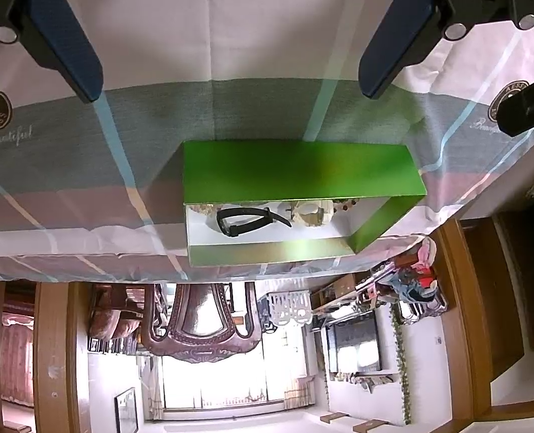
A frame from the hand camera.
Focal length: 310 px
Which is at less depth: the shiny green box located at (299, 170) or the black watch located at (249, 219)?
The shiny green box.
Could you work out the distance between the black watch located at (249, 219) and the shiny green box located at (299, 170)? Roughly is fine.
17 cm.
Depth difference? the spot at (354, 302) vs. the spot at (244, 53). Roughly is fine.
403 cm.
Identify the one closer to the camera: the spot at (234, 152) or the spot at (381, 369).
The spot at (234, 152).
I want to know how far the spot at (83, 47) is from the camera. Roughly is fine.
8 cm.
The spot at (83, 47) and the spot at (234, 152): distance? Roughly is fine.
23 cm.
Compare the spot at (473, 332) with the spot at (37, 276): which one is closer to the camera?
The spot at (37, 276).
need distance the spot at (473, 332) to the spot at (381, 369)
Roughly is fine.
172 cm.
